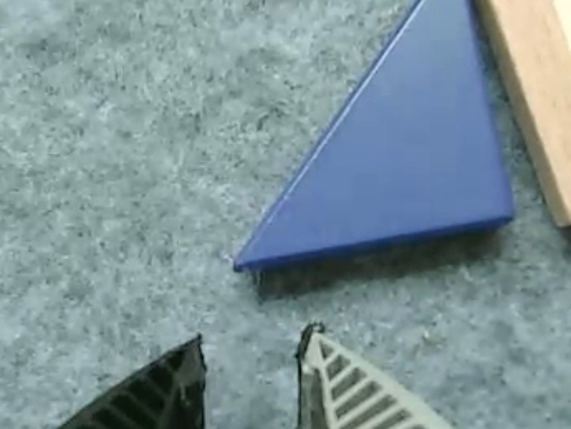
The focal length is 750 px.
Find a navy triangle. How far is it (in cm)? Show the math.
Location: (394, 161)
Opposite edges: (342, 109), (501, 222)
Size in the image = √((501 - 342)² + (222 - 109)²) = 195 px
Actual size ≈ 3.2 cm
Depth = focal length · actual size / size in the image = 750 · 3.2 / 195 = 12.3 cm
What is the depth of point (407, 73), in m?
0.127
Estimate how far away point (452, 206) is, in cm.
12.4
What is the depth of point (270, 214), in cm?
12.8
